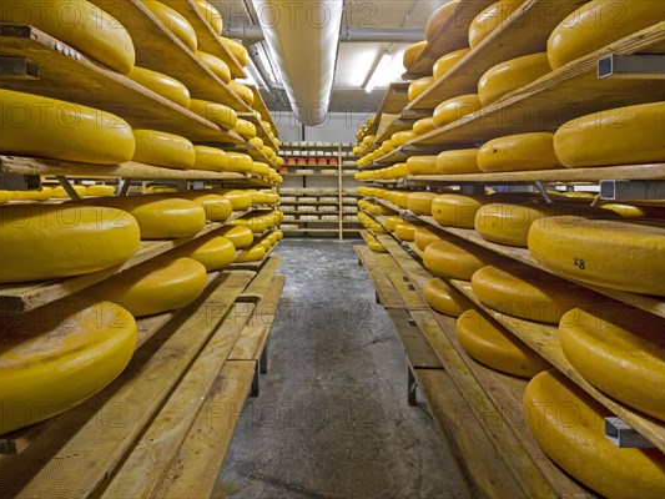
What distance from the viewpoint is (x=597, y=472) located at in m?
1.00

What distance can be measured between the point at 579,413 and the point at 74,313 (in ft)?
5.08

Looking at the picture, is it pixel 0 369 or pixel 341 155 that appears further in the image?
pixel 341 155

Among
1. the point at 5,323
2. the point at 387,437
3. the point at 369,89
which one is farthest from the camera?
the point at 369,89

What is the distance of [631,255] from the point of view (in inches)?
35.1

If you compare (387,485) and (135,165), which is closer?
(135,165)

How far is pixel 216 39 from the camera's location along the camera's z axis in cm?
244

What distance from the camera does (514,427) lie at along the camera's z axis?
1.32 m

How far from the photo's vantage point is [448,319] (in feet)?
7.59

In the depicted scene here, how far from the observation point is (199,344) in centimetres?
178

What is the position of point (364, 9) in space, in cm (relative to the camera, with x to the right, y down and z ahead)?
(40, -299, 487)

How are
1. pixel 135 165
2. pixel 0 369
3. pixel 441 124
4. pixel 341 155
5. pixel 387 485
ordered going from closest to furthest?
pixel 0 369
pixel 135 165
pixel 387 485
pixel 441 124
pixel 341 155

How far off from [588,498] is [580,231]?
2.27 feet

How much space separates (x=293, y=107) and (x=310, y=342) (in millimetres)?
4608

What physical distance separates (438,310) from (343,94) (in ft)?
23.5

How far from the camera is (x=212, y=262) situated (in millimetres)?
2322

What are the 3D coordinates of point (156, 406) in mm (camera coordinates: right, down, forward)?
(-585, 520, 1290)

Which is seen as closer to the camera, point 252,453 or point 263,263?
point 252,453

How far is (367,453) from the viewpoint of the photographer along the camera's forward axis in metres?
1.91

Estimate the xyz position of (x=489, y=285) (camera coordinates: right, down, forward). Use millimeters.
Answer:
(671, 152, 1677)

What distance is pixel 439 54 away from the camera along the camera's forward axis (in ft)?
9.80

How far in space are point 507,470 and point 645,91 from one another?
1.33m

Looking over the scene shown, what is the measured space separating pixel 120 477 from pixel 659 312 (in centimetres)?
144
